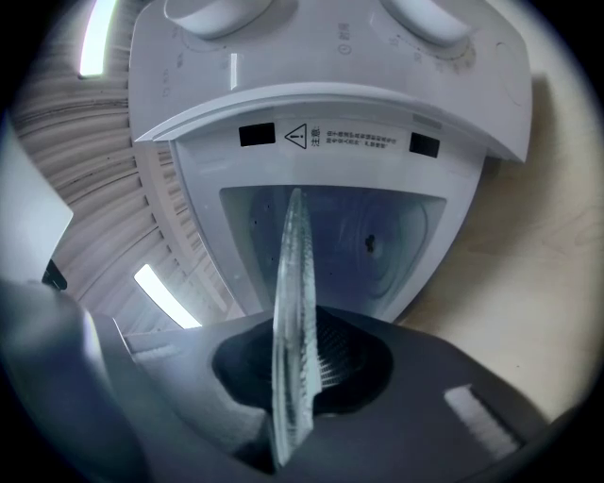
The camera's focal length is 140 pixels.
Along the viewing direction, how far away is the surface at (187,244) in cm?
151 centimetres.

For this image, determine the depth of the surface at (206,281). [cm]
186 centimetres.

distance camera the surface at (211,293)
[cm]
198 centimetres.

need distance the surface at (206,281) to the surface at (187,296)
[cm]
41 centimetres.

I want to know how far the surface at (187,244) is from the surface at (188,258). [cm]
17 centimetres.

How far apart, point to point, are the surface at (211,293) and the surface at (183,249) in cm?
93 centimetres.

quick q: the surface at (183,249) farther from cam than the surface at (196,302)?
No.

the depth at the surface at (188,258) in cm?
153 centimetres.

